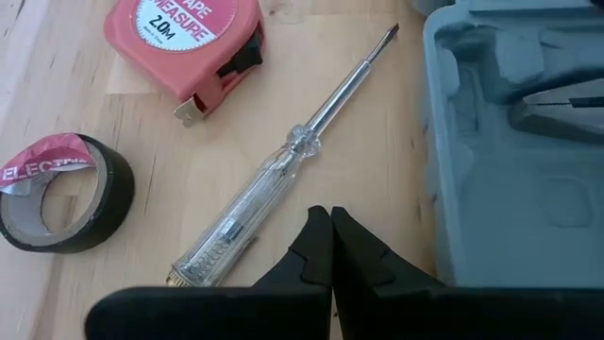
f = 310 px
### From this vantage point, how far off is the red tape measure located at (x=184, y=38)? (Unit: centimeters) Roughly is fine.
Roughly 12 cm

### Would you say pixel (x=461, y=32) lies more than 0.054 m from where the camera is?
Yep

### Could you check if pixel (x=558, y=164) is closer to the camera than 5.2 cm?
Nope

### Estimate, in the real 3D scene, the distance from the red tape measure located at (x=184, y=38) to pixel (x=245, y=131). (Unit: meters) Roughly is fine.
Roughly 0.04 m

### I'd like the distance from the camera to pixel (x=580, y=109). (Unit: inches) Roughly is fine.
Roughly 4 in

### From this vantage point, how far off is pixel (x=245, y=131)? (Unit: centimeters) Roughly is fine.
Roughly 12 cm

